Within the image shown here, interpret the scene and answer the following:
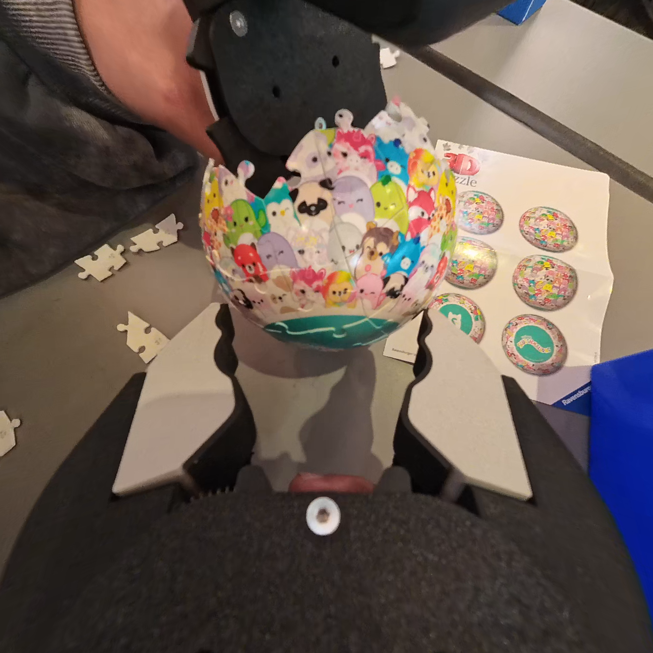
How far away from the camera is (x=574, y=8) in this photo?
0.968 ft

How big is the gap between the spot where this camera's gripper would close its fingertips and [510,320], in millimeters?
152

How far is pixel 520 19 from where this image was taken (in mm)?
286

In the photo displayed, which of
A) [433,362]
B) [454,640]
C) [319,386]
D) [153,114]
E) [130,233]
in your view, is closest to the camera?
[454,640]

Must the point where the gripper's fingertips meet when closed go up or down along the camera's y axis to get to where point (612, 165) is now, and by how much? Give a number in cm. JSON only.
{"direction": "up", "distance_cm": 13.0}

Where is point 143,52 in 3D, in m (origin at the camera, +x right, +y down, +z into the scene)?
(-0.083, -0.123, 0.123)

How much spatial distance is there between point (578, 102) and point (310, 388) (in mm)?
365

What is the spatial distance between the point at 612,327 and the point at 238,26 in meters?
0.282

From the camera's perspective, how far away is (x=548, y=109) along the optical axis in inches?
10.20

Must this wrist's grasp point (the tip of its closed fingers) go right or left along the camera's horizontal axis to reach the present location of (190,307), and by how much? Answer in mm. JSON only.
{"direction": "left", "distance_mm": 106}

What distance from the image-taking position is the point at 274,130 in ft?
0.367

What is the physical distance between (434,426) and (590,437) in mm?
188

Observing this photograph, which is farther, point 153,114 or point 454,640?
point 153,114

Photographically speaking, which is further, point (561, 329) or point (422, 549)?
point (561, 329)

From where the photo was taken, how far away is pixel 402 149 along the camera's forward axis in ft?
0.293

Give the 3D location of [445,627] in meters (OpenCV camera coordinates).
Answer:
(0.017, 0.042, 0.038)

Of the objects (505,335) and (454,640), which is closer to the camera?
(454,640)

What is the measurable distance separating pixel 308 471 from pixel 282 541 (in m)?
0.148

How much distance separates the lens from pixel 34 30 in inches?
5.06

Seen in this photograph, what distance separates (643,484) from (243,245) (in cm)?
22.5

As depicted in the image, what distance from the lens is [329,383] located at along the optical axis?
0.645 feet

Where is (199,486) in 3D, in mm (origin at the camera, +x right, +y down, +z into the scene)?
(-29, 36, 62)

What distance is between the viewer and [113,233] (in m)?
0.235

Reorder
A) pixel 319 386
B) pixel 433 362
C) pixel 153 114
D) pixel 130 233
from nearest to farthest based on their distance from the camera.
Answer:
pixel 433 362
pixel 153 114
pixel 319 386
pixel 130 233

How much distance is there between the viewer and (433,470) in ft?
0.215

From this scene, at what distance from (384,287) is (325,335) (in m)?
0.031

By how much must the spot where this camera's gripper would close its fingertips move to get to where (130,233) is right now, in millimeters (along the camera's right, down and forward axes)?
(-168, -69, 92)
